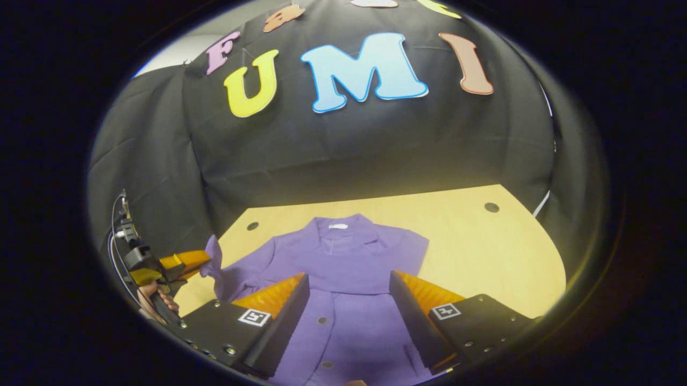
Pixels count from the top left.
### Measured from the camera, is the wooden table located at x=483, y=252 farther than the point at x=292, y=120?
No.

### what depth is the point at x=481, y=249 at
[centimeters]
That's 27.7 cm.

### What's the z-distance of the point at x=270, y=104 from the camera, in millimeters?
Depth: 495 mm.

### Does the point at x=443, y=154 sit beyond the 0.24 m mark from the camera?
Yes.

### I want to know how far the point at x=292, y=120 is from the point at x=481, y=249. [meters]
That's roughly 0.685 m.

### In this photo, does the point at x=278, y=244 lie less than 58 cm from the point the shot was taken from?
Yes.

